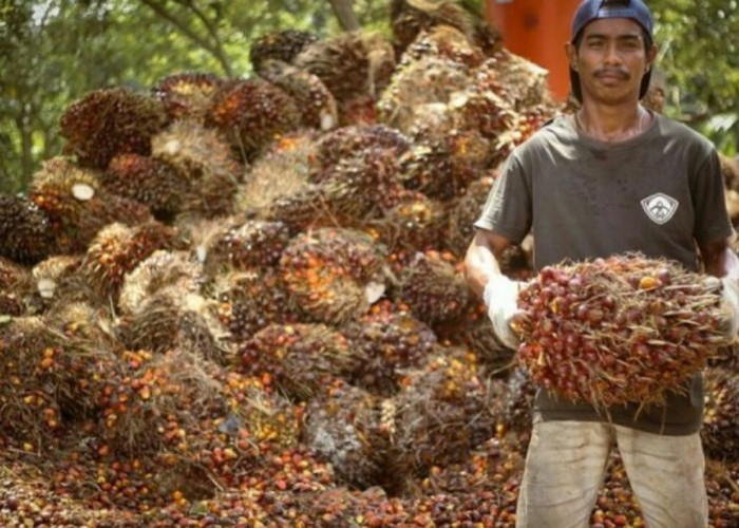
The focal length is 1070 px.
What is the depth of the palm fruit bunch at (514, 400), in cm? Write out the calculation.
Endpoints: (518, 366), (510, 431)
Physical size ≈ 27.0 cm
Apparent size = √((518 − 510)² + (431 − 366)²) = 65 px
Distance from the camera = focal length × physical size ÷ apparent size = 1070 × 27.0 ÷ 65 = 444.5 cm
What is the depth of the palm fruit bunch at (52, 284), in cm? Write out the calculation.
Endpoints: (75, 255), (40, 311)
Physical size ≈ 33.1 cm
Apparent size = √((75 − 40)² + (311 − 255)²) = 66 px
Distance from the camera = focal length × physical size ÷ apparent size = 1070 × 33.1 ÷ 66 = 536.6 cm
